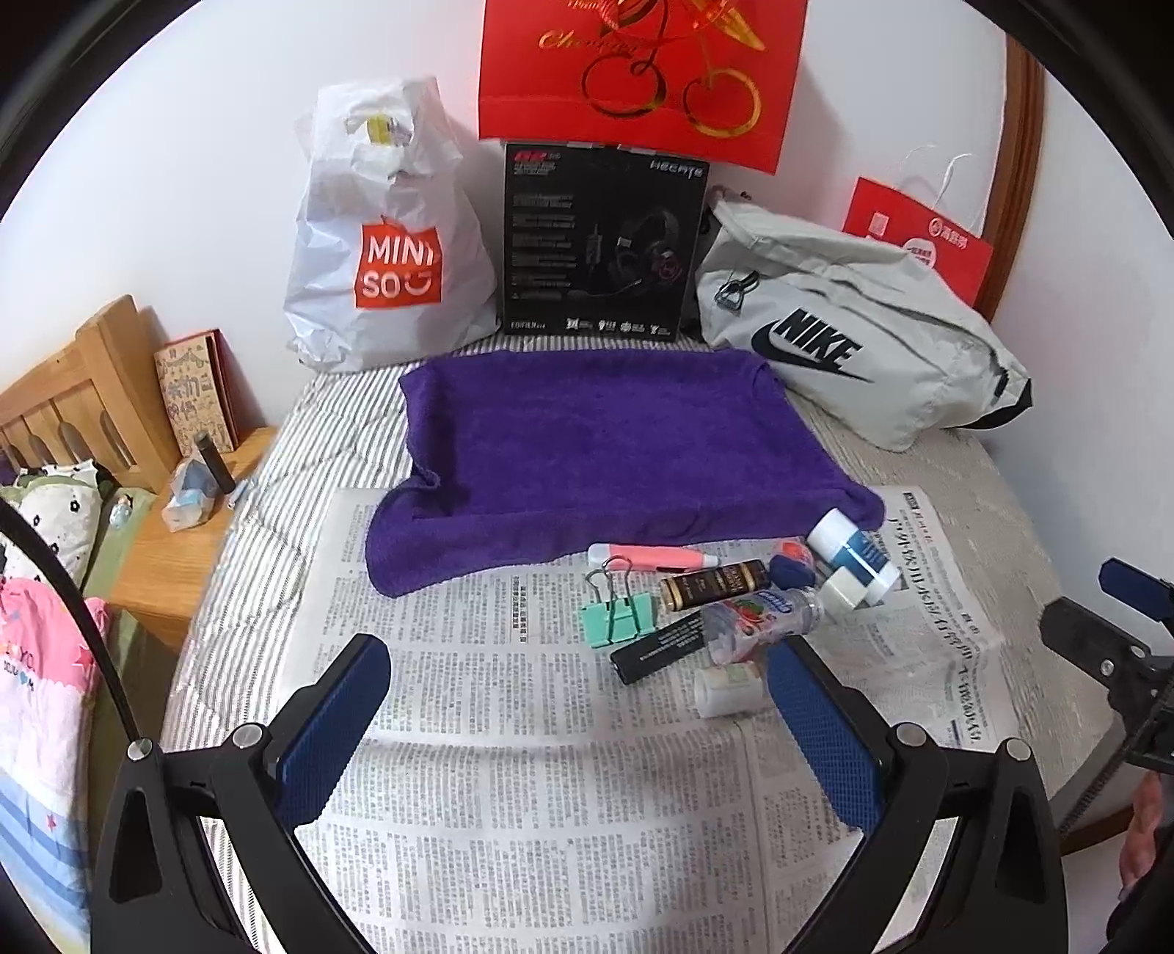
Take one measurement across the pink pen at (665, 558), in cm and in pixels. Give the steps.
True size ~ 9.0 cm
Edges: (588, 558), (717, 558)
Apparent size = 717 - 588 = 129 px
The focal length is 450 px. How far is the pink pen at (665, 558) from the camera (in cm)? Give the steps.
Depth = focal length * true size / apparent size = 450 * 9.0 / 129 = 31.4 cm
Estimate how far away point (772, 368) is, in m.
0.46
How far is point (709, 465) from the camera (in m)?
0.37
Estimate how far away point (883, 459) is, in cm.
41.0
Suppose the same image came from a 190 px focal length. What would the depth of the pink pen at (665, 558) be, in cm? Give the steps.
Depth = focal length * true size / apparent size = 190 * 9.0 / 129 = 13.3 cm
